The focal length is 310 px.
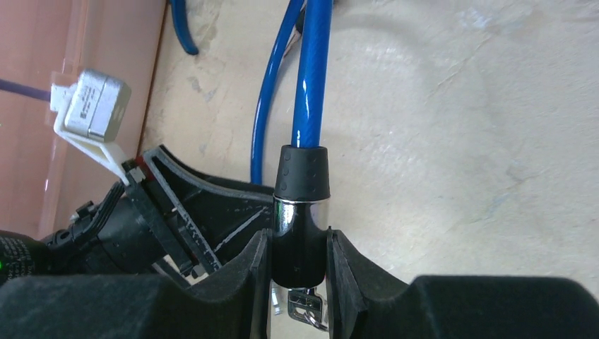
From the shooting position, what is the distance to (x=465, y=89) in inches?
8.71

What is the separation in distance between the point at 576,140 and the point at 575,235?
5.8cm

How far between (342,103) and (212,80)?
0.664 ft

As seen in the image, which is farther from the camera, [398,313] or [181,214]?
[181,214]

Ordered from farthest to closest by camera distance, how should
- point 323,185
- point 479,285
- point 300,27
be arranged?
point 300,27 > point 323,185 > point 479,285

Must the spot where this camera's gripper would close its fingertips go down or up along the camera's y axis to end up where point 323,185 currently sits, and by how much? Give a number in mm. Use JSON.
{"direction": "up", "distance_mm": 31}

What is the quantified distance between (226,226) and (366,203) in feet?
0.392

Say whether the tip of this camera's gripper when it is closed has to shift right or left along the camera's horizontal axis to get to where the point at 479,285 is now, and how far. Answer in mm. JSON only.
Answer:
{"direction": "right", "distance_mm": 23}

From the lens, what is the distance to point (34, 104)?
1.233 ft

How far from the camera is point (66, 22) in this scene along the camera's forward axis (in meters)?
0.374

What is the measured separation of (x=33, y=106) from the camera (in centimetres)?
37.6

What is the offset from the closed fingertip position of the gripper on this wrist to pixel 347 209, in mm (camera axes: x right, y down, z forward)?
(40, -3, 129)

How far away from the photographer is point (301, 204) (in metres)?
0.122

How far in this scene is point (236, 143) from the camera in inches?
14.39

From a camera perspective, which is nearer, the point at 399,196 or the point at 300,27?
the point at 399,196

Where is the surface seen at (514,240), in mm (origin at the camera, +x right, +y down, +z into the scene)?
(139, 45, 200)

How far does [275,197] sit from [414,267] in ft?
0.524

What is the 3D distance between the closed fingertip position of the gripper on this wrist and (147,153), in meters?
0.112

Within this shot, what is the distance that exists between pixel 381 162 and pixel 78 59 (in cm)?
40.3

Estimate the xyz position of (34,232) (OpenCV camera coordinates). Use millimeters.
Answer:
(-378, 83, 424)

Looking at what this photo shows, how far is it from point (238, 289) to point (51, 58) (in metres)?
0.454

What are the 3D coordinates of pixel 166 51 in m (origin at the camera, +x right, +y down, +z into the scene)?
(-0.214, -0.188, 0.470)

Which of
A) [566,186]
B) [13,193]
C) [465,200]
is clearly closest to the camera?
[566,186]

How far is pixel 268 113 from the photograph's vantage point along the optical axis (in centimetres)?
33.6

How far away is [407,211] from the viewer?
243 mm

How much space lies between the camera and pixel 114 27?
0.413m
